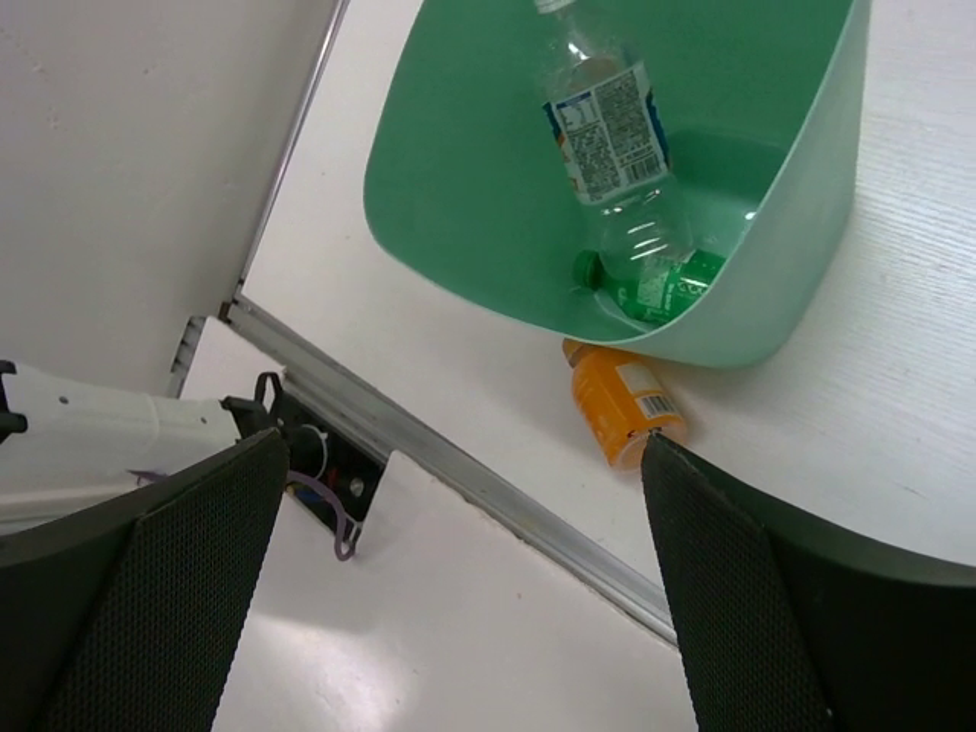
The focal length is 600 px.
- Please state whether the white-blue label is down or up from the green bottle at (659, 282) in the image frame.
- Up
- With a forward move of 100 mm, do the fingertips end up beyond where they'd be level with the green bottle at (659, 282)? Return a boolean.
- False
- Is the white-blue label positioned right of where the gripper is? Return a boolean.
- True
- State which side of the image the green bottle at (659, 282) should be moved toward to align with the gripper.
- Left
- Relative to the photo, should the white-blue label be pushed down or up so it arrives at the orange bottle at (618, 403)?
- Down
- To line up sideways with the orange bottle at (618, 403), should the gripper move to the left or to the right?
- Right
